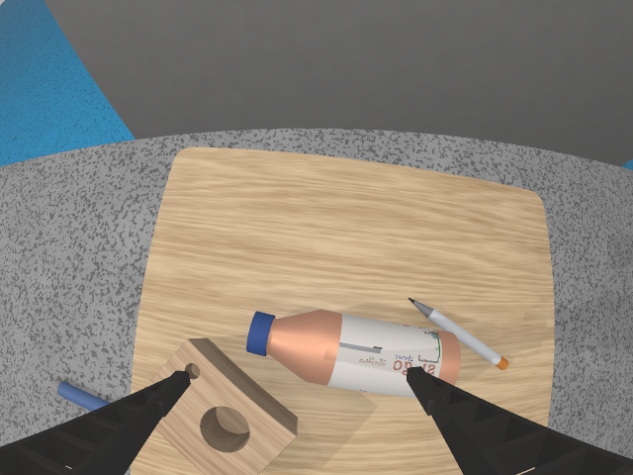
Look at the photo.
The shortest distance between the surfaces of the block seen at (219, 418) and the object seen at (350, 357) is 0.02 metres.
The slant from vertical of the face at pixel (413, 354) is 77 degrees.
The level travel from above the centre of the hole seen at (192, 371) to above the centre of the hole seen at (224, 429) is 0.04 metres.
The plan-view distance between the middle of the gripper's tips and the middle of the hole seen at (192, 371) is 0.07 metres.
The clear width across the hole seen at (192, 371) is 0.01 metres.
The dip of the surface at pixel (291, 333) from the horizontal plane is 30 degrees.
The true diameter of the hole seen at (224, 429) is 0.03 metres.
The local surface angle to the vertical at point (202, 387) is 90 degrees.
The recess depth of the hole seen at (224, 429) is 0.04 metres.
